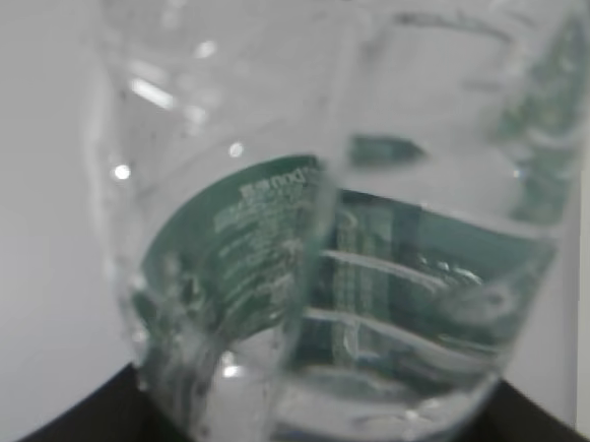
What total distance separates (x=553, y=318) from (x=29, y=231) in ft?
1.131

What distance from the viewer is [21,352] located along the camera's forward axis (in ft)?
0.976

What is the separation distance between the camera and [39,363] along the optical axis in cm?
30.0

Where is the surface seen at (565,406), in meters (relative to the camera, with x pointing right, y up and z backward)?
(0.172, -0.118, -0.323)

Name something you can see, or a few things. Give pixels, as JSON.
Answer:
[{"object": "bottle", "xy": [343, 229]}]

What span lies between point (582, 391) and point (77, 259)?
31.6 centimetres

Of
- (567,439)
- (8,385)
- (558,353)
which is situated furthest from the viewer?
(558,353)

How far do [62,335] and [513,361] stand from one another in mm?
301

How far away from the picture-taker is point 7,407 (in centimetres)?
29.6

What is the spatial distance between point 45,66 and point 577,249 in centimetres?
37.2

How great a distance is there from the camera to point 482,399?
0.083 meters

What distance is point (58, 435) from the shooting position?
2.82 inches

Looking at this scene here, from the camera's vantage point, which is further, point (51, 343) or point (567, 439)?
point (51, 343)

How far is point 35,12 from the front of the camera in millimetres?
328

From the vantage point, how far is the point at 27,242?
0.993 feet

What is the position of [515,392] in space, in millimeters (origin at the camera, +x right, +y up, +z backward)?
(37, -29, -86)

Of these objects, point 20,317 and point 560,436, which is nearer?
point 560,436

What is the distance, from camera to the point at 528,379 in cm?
35.0
